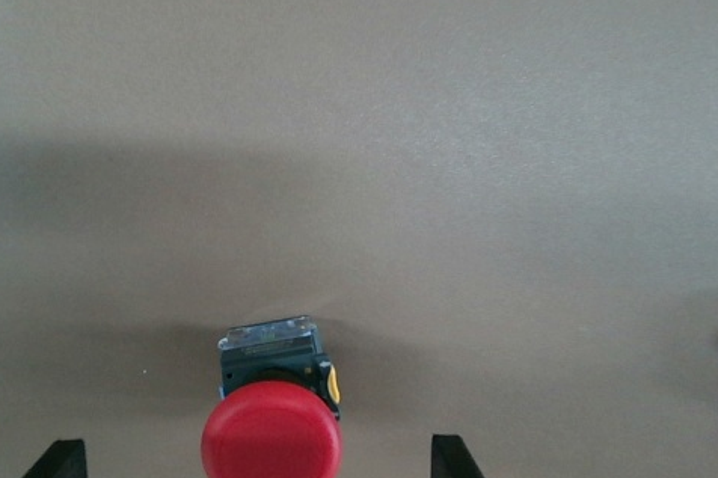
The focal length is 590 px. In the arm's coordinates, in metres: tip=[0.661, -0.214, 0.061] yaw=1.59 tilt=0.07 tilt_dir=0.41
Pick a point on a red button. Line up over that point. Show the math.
Red button: pixel (269, 447)
Where the gripper would land: (262, 450)
Error right in the image ≈ 0.003 m
Error up in the image ≈ 0.004 m
Image right, in the arm's axes = (cos(yaw), sin(yaw)) = (cos(1.59), sin(1.59)) = (-0.019, 1.000)
Image up, in the arm's axes = (-sin(yaw), cos(yaw)) = (-1.000, -0.019)
Move = error right × image right + error up × image up = 0.003 × (-0.019, 1.000) + 0.004 × (-1.000, -0.019) = (-0.004, 0.003) m
Target = tip + move = (0.661, -0.214) + (-0.004, 0.003) = (0.657, -0.211) m
Length of the move = √((-0.004)² + 0.003²) = 0.005 m
Lined up before the move (within 0.02 m)? 0.005 < 0.02, so yes
